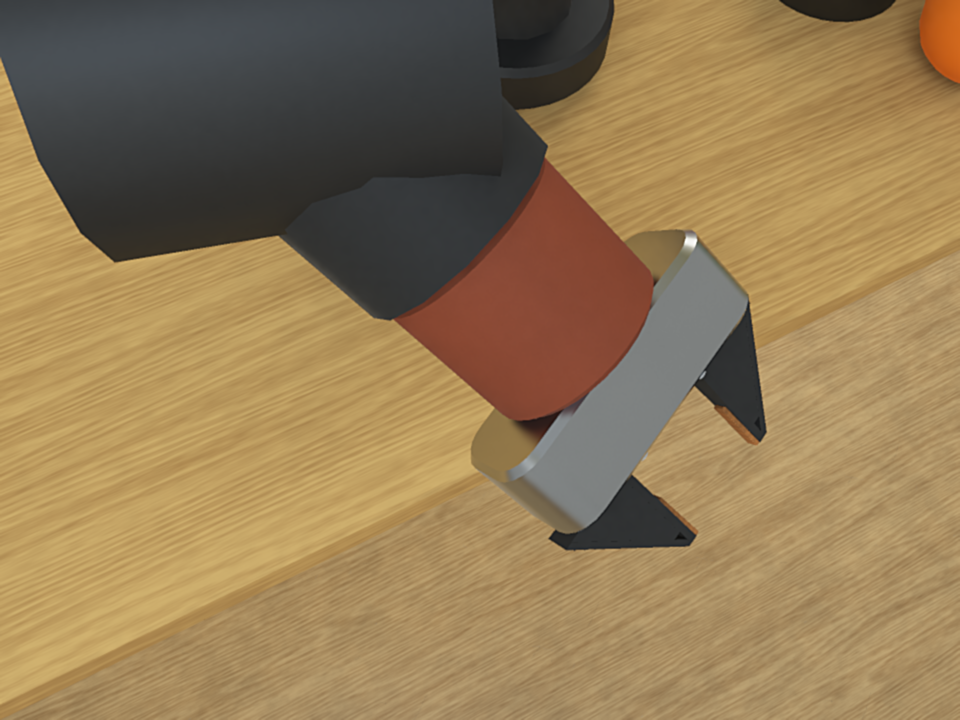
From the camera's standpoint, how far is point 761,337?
45.6 cm

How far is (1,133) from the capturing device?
1.637 feet

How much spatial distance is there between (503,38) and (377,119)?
13.10 inches

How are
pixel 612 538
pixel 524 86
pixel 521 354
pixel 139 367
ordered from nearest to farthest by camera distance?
pixel 521 354 < pixel 612 538 < pixel 139 367 < pixel 524 86

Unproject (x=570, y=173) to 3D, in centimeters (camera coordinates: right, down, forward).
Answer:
(5.5, -11.4, 49.2)

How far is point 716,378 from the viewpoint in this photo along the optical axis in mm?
288

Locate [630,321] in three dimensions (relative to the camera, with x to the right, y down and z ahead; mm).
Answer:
(44, -11, 238)

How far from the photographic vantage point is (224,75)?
178 millimetres

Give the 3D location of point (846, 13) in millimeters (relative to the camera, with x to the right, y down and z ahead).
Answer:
(246, -232, 540)

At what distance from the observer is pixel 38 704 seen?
118.4cm

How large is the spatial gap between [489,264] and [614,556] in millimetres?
1137

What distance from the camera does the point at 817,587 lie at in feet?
4.158

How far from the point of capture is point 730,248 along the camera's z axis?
471 mm

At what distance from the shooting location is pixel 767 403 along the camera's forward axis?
1395 mm

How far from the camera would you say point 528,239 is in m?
0.221

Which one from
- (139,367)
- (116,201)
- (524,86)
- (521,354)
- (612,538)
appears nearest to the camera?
(116,201)

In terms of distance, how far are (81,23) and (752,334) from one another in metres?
0.229

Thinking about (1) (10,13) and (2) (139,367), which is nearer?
(1) (10,13)

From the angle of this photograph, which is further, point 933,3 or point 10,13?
point 933,3

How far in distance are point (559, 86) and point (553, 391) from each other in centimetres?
31.5

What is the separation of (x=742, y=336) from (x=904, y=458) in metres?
1.246

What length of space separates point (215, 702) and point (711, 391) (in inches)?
44.42
